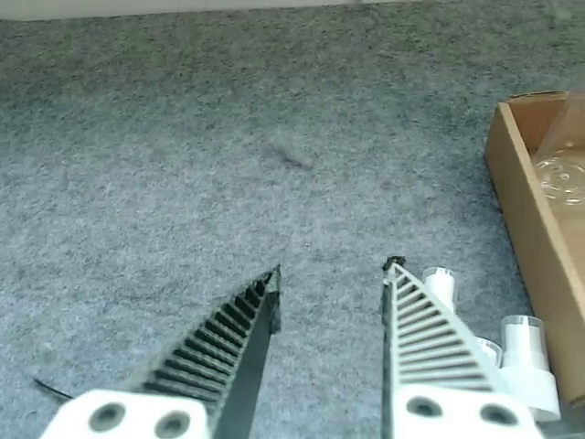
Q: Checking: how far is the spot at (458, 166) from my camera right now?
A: 10.2 inches
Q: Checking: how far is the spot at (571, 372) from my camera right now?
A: 6.8 inches
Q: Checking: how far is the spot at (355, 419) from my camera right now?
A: 7.4 inches
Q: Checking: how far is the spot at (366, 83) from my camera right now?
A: 12.3 inches
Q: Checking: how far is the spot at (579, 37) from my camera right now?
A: 12.3 inches
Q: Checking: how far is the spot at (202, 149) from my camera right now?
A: 11.6 inches
